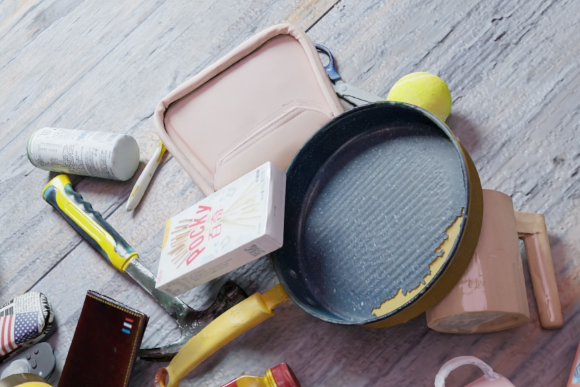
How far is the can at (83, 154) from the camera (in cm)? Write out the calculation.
Edge pixels: (27, 144), (139, 159)
Physical size across the line of sight ≈ 14.6 cm
Size in the image = √((139 - 27)² + (159 - 144)²) = 113 px
Focal length ≈ 610 px
Depth = focal length · physical size / size in the image = 610 · 14.6 / 113 = 78.8 cm
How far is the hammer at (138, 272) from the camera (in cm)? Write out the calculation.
Edge pixels: (42, 189), (229, 307)
Physical size across the line of sight ≈ 25.6 cm
Size in the image = √((229 - 42)² + (307 - 189)²) = 221 px
Depth = focal length · physical size / size in the image = 610 · 25.6 / 221 = 70.7 cm
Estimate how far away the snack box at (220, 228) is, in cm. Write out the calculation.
Edge pixels: (157, 269), (285, 196)
Physical size across the line of sight ≈ 14.4 cm
Size in the image = √((285 - 157)² + (269 - 196)²) = 147 px
Depth = focal length · physical size / size in the image = 610 · 14.4 / 147 = 59.8 cm
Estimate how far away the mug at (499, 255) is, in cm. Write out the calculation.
Edge pixels: (490, 189), (490, 332)
Physical size across the line of sight ≈ 12.3 cm
Size in the image = 332 - 189 = 143 px
Depth = focal length · physical size / size in the image = 610 · 12.3 / 143 = 52.5 cm
